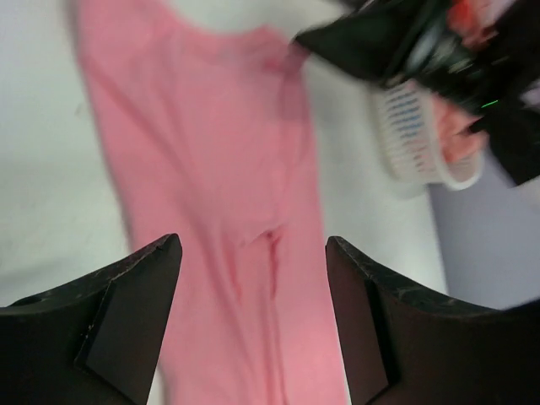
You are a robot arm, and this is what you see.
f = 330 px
the white basket near (411, 145) is the destination; in depth from the camera, the pink cloth near (203, 117) goes farther
The horizontal direction the white basket near (411, 145) must move in the image to reach the pink cloth near (203, 117) is left.
